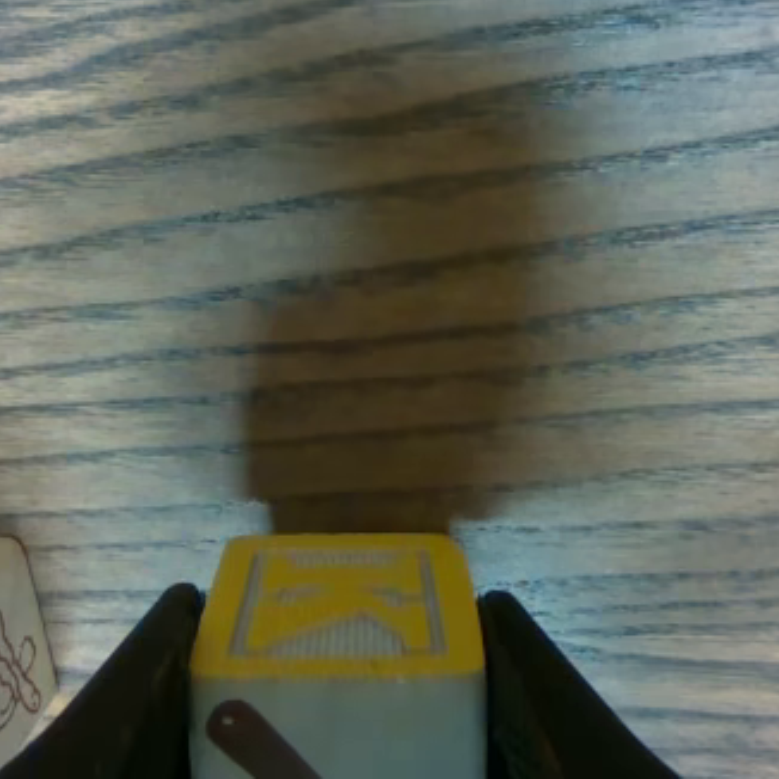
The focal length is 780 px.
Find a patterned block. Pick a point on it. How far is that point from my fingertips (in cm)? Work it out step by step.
Where the fingertips would meet: pixel (364, 630), depth ≈ 9.5 cm
Patterned block: pixel (338, 655), depth ≈ 7.8 cm
Forward = object depth − fingertip depth = 7.8 − 9.5 = -1.7 cm
Right of the fingertips ≈ -0.3 cm
Down from the fingertips ≈ -0.3 cm
Distance = √(forward² + right² + down²) = √((-1.7)² + (-0.3)² + (-0.3)²) = 1.8 cm
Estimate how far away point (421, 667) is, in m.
0.077
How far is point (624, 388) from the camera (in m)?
0.104
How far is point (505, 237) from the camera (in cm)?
10.0
